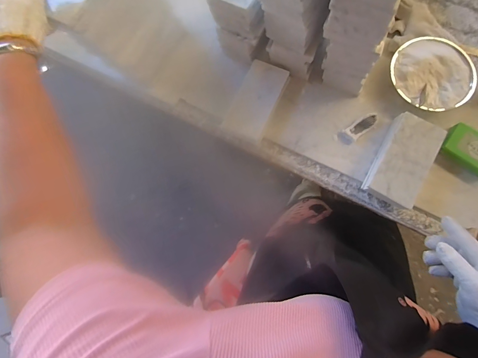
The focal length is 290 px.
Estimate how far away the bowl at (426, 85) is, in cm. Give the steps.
Endpoints: (390, 76), (477, 76)
True size ≈ 16.6 cm
Size in the image = 477 − 390 = 87 px
Depth = focal length × true size ÷ size in the image = 290 × 16.6 ÷ 87 = 55.3 cm
